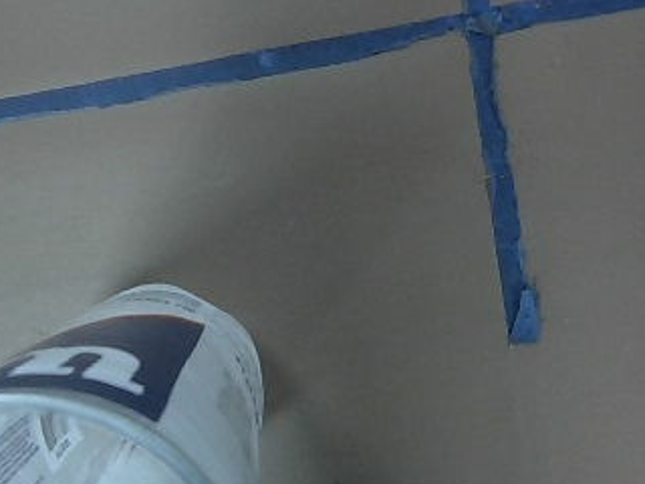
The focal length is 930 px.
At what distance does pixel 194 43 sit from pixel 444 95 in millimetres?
94

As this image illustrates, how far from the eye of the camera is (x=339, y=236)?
349 millimetres

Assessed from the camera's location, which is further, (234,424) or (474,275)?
(474,275)

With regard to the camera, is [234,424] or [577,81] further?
[577,81]

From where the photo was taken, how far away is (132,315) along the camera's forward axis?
0.276m

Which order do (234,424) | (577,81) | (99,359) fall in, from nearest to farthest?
(99,359) → (234,424) → (577,81)

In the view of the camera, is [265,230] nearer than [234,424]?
No

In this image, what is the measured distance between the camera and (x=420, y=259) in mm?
349

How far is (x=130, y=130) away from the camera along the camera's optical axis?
13.69 inches

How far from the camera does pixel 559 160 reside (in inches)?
13.61

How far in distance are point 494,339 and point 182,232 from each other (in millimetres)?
123

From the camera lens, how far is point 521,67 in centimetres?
34.4

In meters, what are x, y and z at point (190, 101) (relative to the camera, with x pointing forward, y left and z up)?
(0.347, 0.049, 0.052)

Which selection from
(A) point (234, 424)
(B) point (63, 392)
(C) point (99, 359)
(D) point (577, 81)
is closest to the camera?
(B) point (63, 392)

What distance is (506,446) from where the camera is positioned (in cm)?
35.2

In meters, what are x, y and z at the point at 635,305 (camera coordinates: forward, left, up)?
(0.348, -0.115, -0.023)

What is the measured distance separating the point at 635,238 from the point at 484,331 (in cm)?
6.4

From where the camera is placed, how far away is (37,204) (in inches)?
13.78

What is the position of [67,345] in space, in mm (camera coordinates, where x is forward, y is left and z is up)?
(211, 58, -24)

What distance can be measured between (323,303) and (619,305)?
109mm

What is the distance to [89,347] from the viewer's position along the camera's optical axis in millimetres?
202

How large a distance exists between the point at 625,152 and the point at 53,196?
213 millimetres

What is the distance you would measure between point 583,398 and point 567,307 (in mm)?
34
